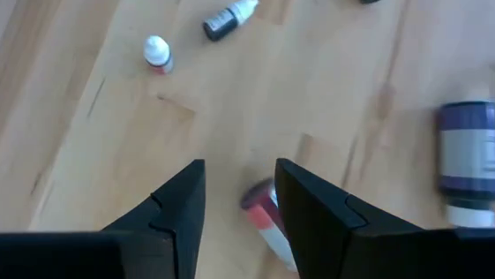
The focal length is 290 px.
> What's the lateral misalignment of the red-capped bottle at (266, 220) relative to the jaws?
Right by 2.2 centimeters.
> What distance along the pointing axis separates the jaws from the red-capped bottle at (266, 220)?
6.2 centimeters.
